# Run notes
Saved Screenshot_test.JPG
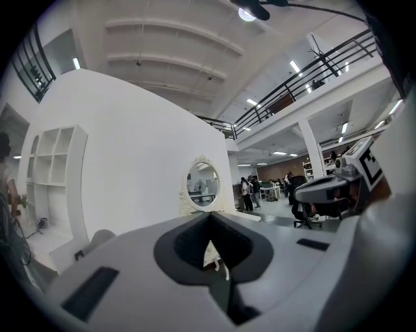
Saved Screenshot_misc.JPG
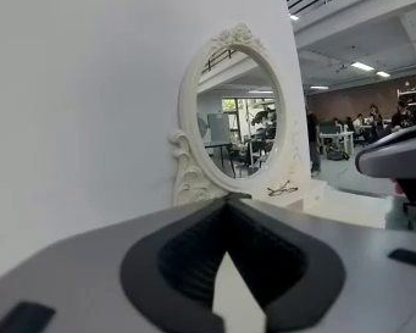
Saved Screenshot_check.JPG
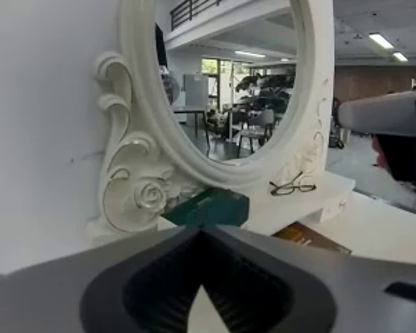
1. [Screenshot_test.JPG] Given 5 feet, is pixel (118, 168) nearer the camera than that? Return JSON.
{"result": true}
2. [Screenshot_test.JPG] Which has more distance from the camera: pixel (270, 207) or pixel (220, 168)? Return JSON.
{"result": "pixel (270, 207)"}
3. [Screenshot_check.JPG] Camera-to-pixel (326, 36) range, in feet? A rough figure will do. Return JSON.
{"result_ft": 2}
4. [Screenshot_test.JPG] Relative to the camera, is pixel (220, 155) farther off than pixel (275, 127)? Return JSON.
{"result": false}
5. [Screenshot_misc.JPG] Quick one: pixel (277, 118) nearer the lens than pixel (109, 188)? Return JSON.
{"result": false}
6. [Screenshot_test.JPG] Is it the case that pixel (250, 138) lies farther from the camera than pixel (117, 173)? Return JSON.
{"result": true}
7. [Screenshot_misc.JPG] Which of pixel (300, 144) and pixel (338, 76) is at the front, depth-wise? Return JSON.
{"result": "pixel (300, 144)"}
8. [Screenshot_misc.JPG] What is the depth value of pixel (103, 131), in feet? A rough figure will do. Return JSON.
{"result_ft": 2}
